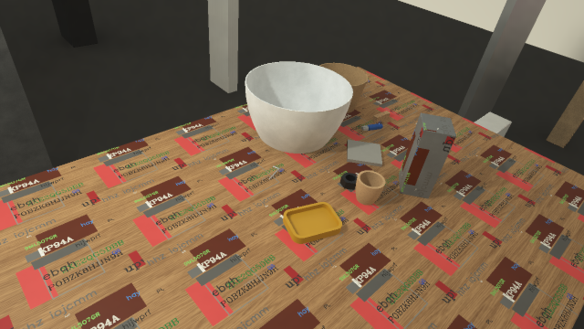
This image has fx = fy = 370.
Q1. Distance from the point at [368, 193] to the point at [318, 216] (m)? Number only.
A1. 0.102

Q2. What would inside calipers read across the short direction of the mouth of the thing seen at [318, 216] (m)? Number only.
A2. 0.059

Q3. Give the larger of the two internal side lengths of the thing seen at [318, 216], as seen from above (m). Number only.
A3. 0.083

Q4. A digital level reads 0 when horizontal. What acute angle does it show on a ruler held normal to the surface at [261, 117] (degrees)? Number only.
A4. 11

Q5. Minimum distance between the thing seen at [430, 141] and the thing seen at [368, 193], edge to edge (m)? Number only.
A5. 0.052

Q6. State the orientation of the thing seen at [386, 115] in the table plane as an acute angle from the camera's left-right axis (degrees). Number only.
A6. 39

